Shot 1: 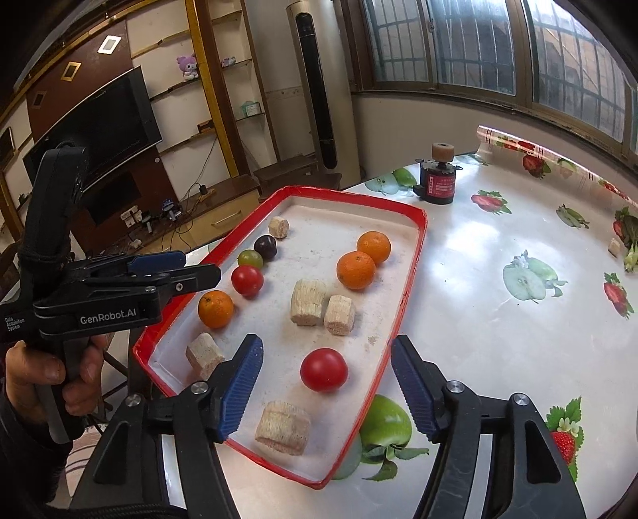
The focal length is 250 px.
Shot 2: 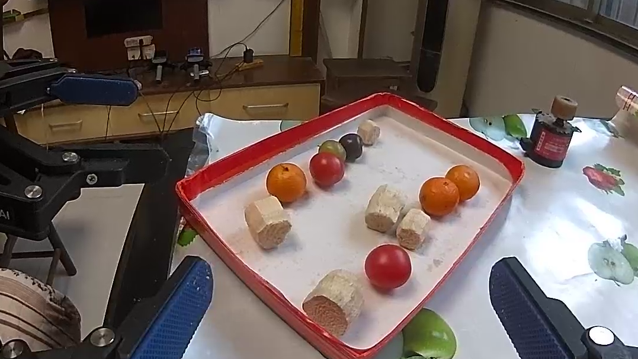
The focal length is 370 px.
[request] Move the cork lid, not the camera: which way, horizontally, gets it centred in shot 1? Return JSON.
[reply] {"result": "left"}
